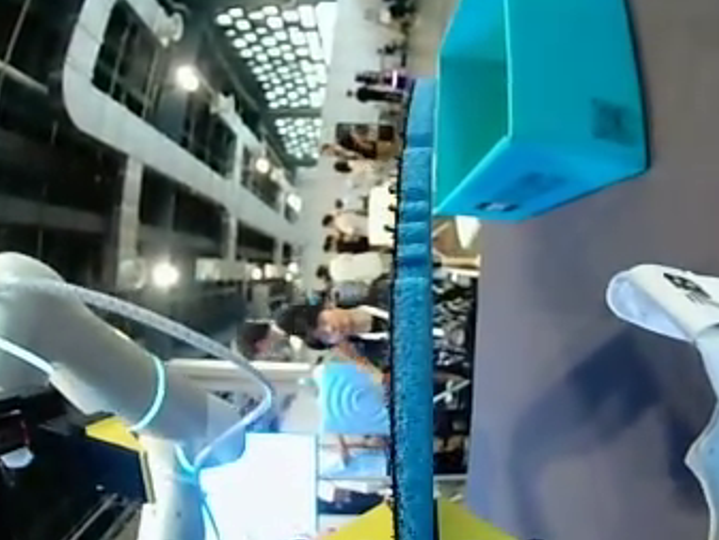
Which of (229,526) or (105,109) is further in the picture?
(105,109)

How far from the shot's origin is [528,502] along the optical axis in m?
0.57

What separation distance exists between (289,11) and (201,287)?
193.63 inches

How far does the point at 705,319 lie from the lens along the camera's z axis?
98 mm

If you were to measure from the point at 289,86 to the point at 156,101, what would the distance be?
2.38m

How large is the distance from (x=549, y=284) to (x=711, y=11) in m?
0.41

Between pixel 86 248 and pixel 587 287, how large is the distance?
20.212ft

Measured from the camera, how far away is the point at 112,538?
488.7cm

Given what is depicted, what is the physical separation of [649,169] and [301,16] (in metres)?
7.77

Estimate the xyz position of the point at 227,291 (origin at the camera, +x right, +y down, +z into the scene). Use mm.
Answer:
(-2316, 323, 7622)

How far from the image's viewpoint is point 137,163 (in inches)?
241.26

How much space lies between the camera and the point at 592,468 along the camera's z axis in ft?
1.33

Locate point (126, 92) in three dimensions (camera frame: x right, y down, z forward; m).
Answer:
(-3.451, -2.677, 5.624)

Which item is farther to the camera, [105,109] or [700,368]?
[105,109]

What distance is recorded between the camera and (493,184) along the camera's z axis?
482mm

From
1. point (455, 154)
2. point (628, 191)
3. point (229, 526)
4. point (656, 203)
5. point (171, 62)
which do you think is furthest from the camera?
point (171, 62)

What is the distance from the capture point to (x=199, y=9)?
6731 millimetres

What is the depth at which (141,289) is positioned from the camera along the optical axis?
6.41 m

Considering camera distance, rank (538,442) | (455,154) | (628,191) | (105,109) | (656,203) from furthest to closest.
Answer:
(105,109) > (455,154) > (538,442) > (628,191) > (656,203)

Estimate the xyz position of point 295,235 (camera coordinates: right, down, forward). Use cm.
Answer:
(-113.1, -61.3, 787.8)

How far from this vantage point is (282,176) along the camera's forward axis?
8.09 meters

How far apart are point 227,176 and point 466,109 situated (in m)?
7.82

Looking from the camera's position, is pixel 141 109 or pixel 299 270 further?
pixel 299 270
